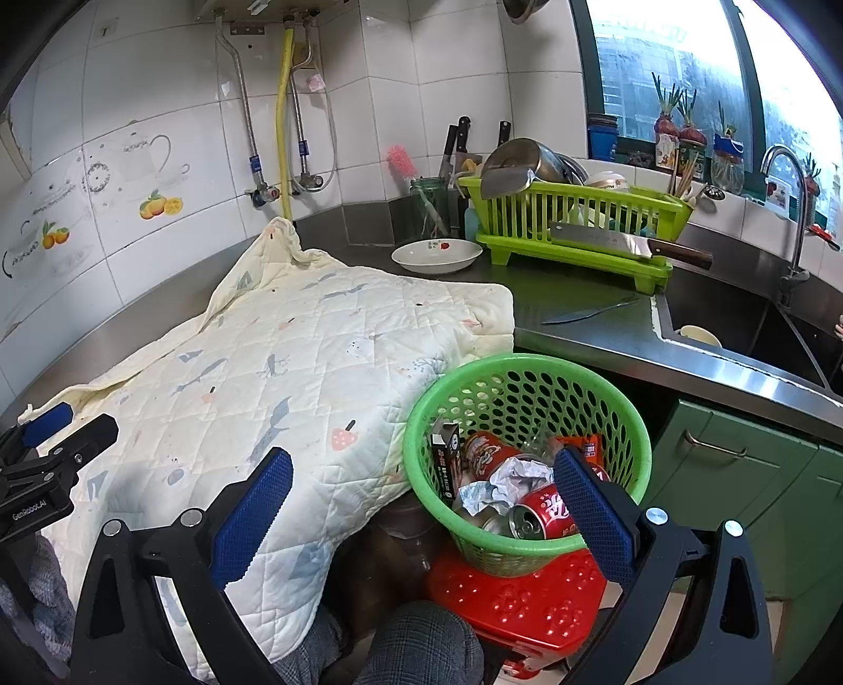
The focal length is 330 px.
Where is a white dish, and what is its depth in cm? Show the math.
Pixel: (458, 251)
Opposite edges: (392, 256), (478, 256)
Span in the image = 478 - 392 = 86 px
Physical span ~ 17.6 cm
Depth = focal length * physical span / span in the image = 330 * 17.6 / 86 = 67.5 cm
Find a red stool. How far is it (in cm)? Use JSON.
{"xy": [542, 614], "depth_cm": 33.5}
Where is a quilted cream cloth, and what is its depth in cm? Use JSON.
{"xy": [311, 355], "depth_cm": 40.5}
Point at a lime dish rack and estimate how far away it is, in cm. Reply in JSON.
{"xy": [513, 222], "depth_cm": 54.8}
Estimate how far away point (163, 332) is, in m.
0.500
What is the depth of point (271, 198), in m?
0.596
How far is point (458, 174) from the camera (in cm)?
80.5
